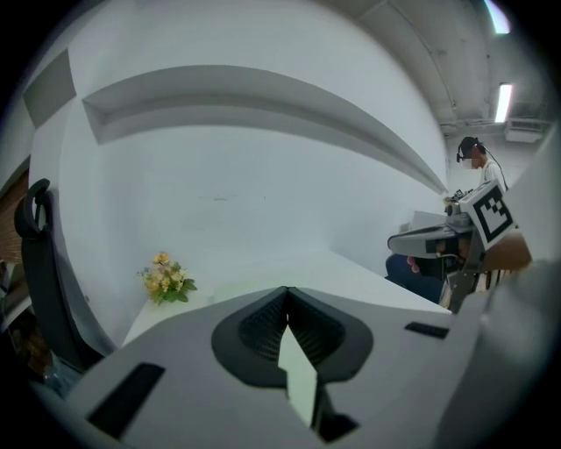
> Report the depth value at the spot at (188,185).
41.1 cm.
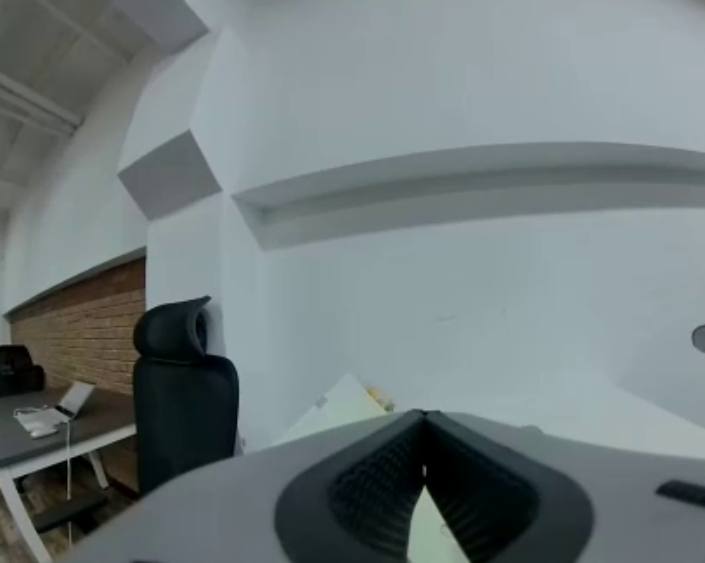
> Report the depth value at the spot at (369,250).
79.8 cm.
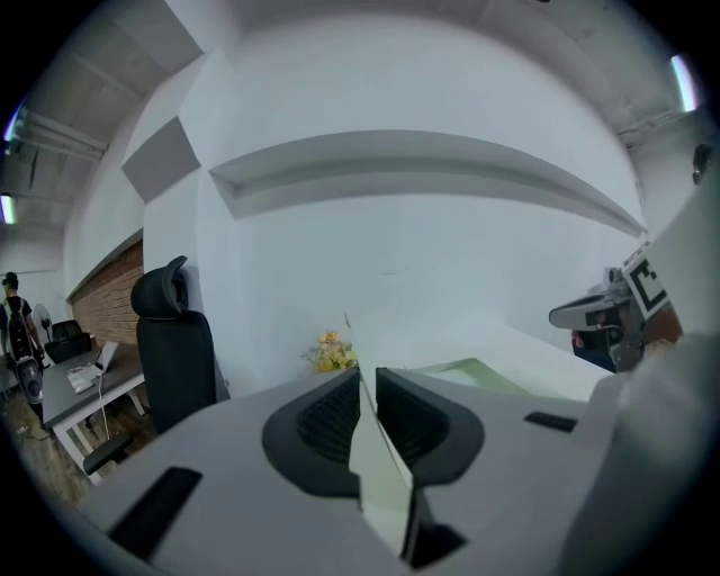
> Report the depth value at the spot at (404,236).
58.2 cm.
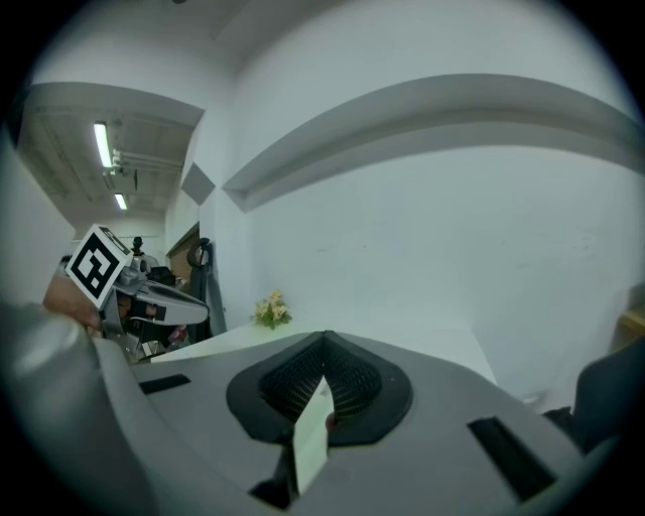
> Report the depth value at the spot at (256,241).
84.0 cm.
